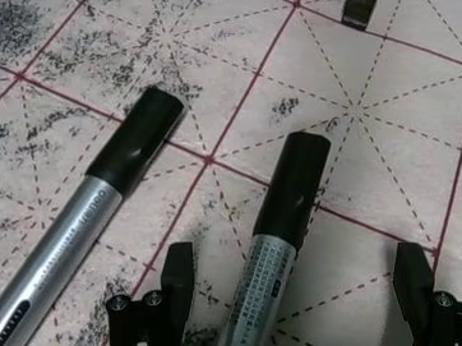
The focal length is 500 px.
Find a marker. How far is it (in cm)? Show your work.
Pixel: (114, 175)
Edges: (38, 243), (75, 270)
Size in pixels = sqrt((75 - 38)**2 + (270 - 243)**2) = 46 px
Physical size ~ 1.6 cm
Depth = focal length * physical size / size in pixels = 500 * 1.6 / 46 = 17.4 cm
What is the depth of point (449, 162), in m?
0.216
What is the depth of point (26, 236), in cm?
19.2
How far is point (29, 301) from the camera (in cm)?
16.6
